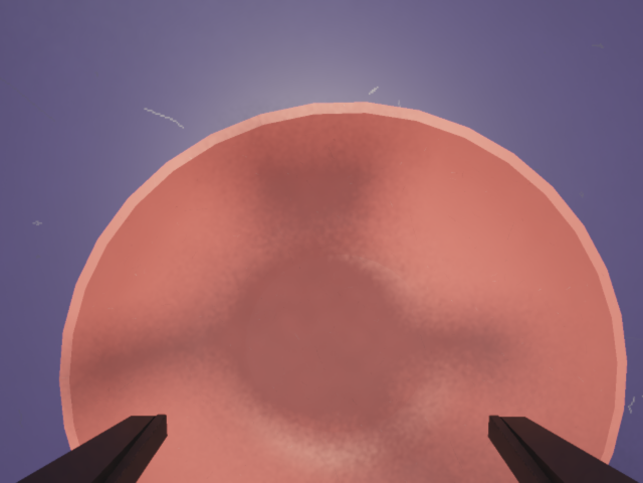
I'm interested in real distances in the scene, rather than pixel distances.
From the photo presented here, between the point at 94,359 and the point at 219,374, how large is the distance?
0.049 m

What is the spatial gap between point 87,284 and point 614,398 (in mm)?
166

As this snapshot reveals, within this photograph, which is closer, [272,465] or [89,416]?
[89,416]

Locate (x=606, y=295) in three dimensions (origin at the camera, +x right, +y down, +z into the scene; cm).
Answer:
(8.7, 1.6, 12.2)

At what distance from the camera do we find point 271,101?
157mm

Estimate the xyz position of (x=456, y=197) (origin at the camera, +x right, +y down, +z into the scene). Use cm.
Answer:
(4.7, -1.5, 13.8)

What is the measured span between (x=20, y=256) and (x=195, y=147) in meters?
0.104

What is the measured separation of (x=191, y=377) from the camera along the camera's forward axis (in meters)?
0.157

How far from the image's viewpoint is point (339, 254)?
0.161 metres

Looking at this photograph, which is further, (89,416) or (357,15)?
(357,15)

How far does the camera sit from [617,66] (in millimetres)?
158

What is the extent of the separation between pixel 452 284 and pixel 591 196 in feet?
0.223

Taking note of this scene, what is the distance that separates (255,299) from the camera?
16.2 cm

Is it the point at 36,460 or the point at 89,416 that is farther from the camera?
the point at 36,460

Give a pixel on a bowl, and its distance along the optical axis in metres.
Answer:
[344,306], 0.163 metres

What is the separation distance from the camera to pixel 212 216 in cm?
13.9

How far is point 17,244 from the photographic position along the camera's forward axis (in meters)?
0.162

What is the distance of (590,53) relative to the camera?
0.516 ft
